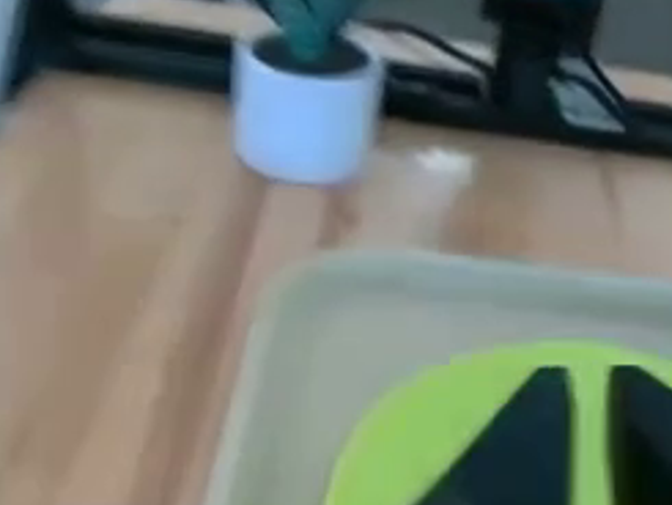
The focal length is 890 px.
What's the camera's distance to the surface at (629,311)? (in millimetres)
It's about 501 mm away.
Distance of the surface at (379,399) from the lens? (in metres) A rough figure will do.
About 0.43 m.
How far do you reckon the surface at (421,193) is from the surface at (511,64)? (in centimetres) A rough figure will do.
~14 cm
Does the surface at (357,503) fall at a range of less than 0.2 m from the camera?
No
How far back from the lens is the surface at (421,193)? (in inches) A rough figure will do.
Close to 24 in.
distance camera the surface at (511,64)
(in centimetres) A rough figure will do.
The surface at (511,64) sits about 66 cm away.
